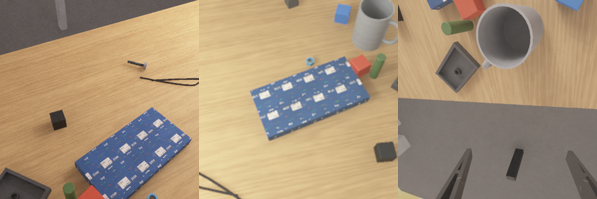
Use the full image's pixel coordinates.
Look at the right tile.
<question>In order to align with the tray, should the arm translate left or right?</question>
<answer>Left for the tray.</answer>
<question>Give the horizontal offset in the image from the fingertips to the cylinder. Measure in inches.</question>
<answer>3.9 in to the left.</answer>
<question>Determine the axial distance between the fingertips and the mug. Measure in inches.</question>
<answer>9.1 in along the approach axis.</answer>
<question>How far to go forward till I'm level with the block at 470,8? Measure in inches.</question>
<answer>Around 8.4 in forward.</answer>
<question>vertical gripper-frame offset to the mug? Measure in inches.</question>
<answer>Around 3.1 in up, I think.</answer>
